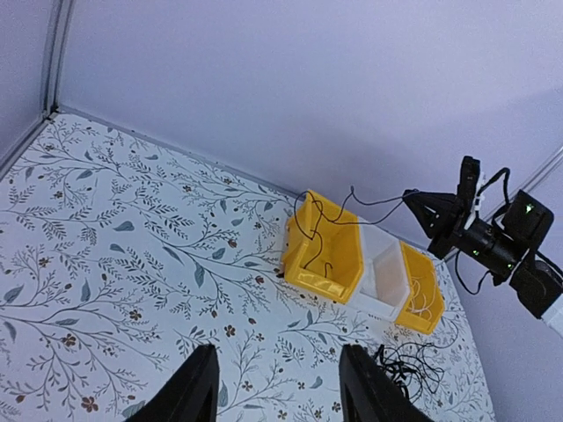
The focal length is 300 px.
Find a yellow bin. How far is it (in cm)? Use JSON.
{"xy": [337, 287], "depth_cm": 47.5}
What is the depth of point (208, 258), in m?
0.440
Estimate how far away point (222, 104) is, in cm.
53.6
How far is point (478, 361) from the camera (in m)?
0.613
